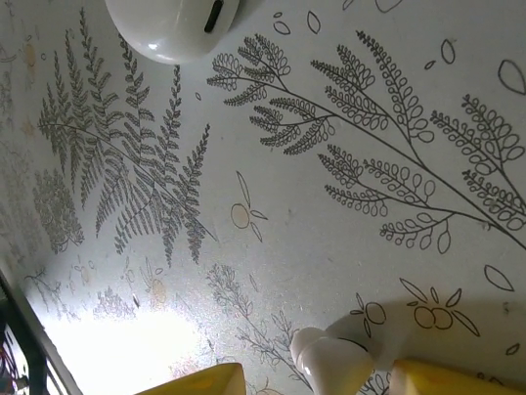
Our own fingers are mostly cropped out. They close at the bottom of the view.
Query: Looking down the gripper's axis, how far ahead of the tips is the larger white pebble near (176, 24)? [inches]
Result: The gripper's remaining advance to be level with the larger white pebble near (176, 24) is 1.6 inches.
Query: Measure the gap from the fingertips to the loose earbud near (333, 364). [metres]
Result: The gap between the jaw tips and the loose earbud near (333, 364) is about 0.006 metres.
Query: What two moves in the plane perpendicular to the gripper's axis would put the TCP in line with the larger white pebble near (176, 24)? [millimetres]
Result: The in-plane displacement from the gripper axis to the larger white pebble near (176, 24) amounts to 36 millimetres to the left and 79 millimetres up.
